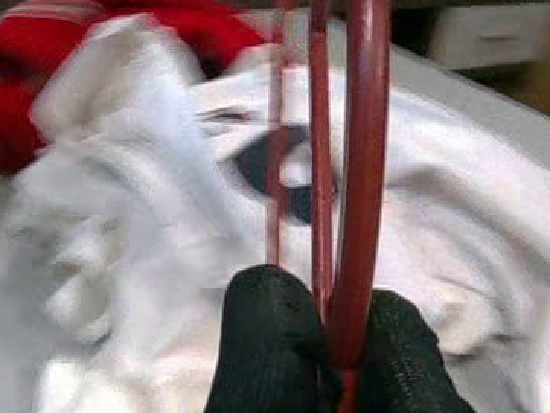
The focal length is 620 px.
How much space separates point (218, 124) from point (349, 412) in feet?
0.952

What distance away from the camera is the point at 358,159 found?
0.067 metres

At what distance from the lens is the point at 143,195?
329mm

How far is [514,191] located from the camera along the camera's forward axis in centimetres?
35.3

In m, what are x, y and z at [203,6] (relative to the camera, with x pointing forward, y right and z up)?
(0.508, -0.057, 0.158)

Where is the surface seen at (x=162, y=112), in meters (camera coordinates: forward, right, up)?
(0.328, -0.059, 0.049)

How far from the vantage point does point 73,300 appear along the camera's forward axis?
339mm

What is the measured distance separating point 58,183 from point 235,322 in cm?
30.7

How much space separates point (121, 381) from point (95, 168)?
125 millimetres

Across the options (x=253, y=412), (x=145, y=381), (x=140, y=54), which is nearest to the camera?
(x=253, y=412)

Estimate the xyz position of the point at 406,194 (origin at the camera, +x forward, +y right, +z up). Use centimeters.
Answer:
(36.0, 7.6, 0.6)

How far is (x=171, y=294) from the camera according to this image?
0.317m

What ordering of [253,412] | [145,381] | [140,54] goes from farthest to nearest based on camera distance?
[140,54], [145,381], [253,412]

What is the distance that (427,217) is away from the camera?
0.352 m

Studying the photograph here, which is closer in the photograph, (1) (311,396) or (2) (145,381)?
(1) (311,396)

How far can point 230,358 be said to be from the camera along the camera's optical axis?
0.234 ft

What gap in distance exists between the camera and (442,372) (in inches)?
2.85

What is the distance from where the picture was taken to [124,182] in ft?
1.116

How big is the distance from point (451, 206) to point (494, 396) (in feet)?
0.351

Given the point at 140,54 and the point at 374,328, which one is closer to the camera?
the point at 374,328

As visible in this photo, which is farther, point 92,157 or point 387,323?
point 92,157

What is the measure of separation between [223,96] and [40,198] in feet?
0.402

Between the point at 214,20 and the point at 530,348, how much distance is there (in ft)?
1.076
